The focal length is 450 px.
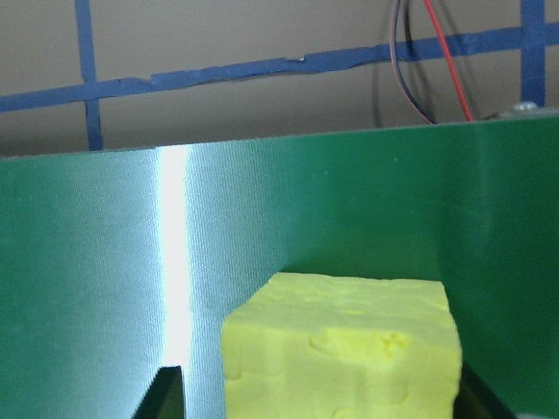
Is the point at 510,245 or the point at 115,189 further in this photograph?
the point at 115,189

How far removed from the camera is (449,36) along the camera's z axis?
21.1cm

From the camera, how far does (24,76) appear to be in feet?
0.91

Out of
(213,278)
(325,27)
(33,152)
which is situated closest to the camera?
(213,278)

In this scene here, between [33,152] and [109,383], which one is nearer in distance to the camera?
[109,383]

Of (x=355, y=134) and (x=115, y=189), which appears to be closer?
(x=355, y=134)

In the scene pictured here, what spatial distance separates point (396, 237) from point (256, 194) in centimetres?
5.5

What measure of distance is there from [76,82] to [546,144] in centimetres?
24.9

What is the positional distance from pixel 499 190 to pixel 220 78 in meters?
0.16

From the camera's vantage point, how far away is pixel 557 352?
151 millimetres

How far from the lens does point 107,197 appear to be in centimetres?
19.0

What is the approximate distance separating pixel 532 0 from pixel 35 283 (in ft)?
0.86

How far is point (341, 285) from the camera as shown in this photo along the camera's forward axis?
6.21 inches

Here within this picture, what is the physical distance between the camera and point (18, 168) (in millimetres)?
200

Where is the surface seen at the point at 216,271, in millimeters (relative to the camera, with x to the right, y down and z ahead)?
(-25, 25, 181)

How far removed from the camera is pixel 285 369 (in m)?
0.12

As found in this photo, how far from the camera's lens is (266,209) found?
172 millimetres

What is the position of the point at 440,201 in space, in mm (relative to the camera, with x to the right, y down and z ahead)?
(56, -3, 155)

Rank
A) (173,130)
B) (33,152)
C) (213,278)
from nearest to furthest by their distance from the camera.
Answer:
(213,278)
(173,130)
(33,152)

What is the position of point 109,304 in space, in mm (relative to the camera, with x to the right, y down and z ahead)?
(-75, 42, 196)

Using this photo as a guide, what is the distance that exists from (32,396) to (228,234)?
0.436ft

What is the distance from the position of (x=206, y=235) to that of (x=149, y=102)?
0.12 meters

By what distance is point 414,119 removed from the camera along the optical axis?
0.22 metres
